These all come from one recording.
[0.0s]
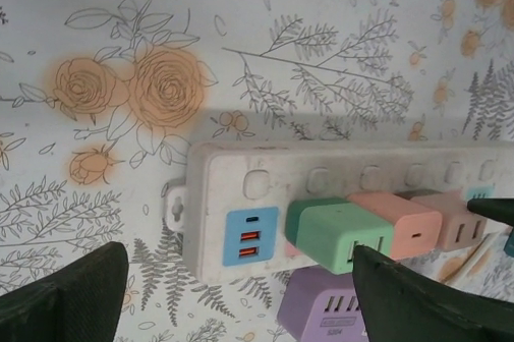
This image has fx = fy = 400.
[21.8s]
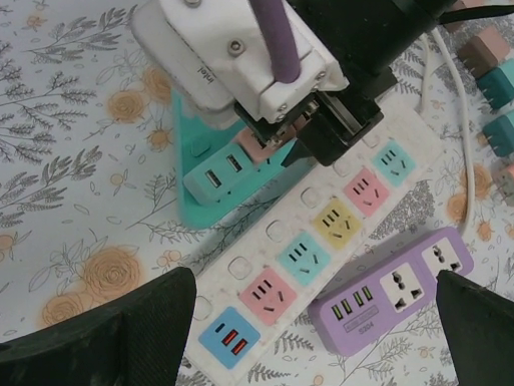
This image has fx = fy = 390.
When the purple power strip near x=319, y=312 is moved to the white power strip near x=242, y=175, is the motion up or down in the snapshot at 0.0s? Up.
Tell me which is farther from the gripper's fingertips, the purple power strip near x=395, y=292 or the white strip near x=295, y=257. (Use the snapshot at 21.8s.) The purple power strip.
